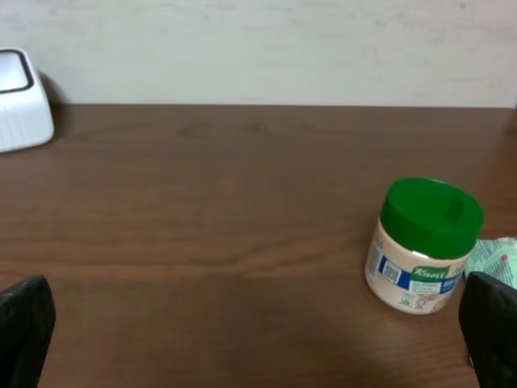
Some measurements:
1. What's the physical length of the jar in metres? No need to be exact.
Around 0.10 m.
